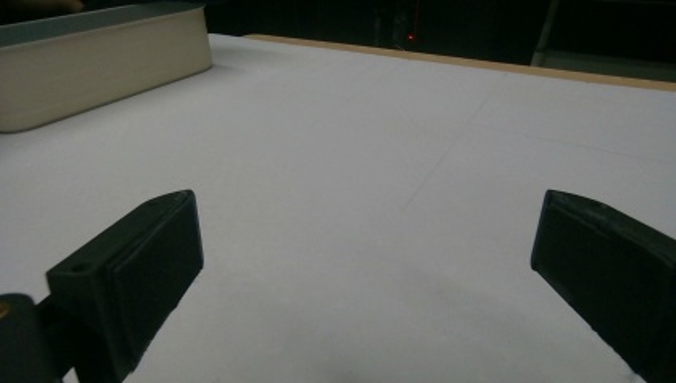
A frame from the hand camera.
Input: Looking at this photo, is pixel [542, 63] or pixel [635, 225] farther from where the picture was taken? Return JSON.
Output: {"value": "pixel [542, 63]"}
